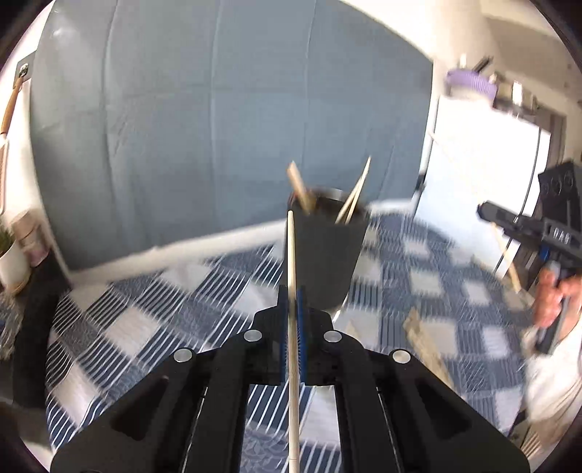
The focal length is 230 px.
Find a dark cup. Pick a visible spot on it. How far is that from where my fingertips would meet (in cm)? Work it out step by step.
Where the fingertips would meet: pixel (289, 295), depth ≈ 13.1 cm
Dark cup: pixel (327, 255), depth ≈ 26.0 cm
Ahead = object depth − fingertip depth = 26.0 − 13.1 = 12.9 cm
Right of the fingertips ≈ 4.5 cm
Down from the fingertips ≈ -1.3 cm
Distance = √(ahead² + right² + down²) = √(12.9² + 4.5² + (-1.3)²) = 13.7 cm
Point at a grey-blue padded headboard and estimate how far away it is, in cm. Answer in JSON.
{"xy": [218, 127], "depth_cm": 36.3}
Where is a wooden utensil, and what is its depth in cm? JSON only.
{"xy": [422, 338], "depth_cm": 27.9}
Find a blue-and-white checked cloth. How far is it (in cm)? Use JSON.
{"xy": [146, 328], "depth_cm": 25.7}
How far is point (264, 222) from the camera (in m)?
0.527
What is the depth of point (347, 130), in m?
0.511
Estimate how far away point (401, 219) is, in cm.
58.4
